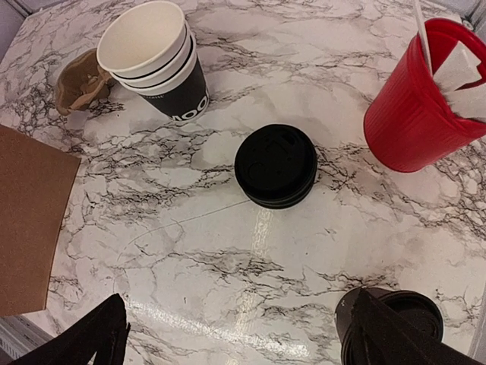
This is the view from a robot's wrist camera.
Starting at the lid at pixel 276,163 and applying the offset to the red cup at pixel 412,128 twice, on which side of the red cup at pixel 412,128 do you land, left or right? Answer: Right.
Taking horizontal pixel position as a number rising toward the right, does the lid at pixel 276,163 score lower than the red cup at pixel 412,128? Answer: Yes.
